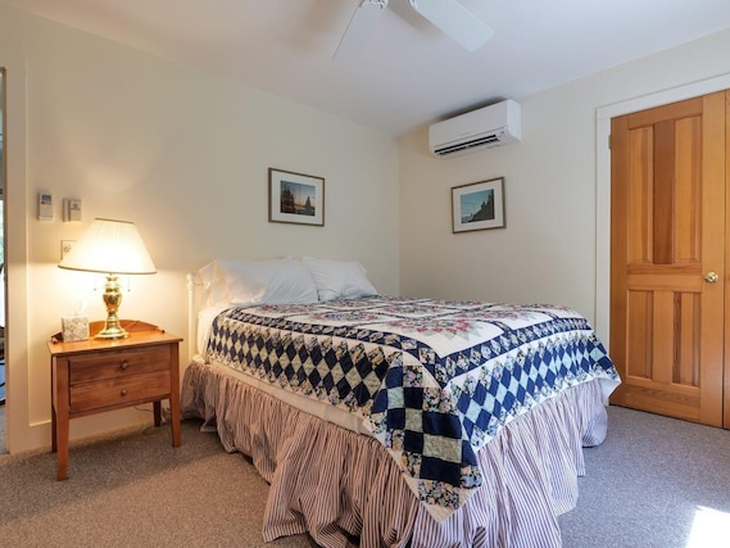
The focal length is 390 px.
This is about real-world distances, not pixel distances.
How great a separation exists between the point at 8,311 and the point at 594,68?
3.82 metres

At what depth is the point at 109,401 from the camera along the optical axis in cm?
194

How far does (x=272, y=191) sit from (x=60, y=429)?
195cm

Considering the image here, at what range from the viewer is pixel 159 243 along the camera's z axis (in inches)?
101

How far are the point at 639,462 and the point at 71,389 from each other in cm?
269

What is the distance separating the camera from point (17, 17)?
213 cm

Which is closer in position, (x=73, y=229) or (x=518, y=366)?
(x=518, y=366)

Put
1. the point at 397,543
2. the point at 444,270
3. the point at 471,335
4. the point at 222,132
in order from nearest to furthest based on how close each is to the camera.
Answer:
the point at 397,543, the point at 471,335, the point at 222,132, the point at 444,270

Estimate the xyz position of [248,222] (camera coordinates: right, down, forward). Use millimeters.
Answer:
(-862, -383, 2978)

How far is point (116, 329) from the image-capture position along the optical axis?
7.04ft

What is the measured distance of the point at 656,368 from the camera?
98.1 inches

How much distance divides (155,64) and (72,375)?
6.29ft

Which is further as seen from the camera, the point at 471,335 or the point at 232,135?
the point at 232,135

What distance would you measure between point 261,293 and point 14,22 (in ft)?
6.17

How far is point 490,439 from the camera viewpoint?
1.26 metres

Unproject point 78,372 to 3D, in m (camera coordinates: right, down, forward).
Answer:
(-1.31, 0.45, 1.87)

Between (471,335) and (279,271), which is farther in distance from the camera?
(279,271)

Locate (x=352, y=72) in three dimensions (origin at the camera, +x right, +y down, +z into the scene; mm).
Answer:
(-84, -1411, 2766)

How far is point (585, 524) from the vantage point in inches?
55.7

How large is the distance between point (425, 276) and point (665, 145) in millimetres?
2112

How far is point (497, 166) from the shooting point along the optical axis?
3270mm

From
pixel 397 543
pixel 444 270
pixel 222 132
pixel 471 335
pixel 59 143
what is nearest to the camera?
pixel 397 543

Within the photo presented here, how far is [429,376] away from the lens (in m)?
1.18
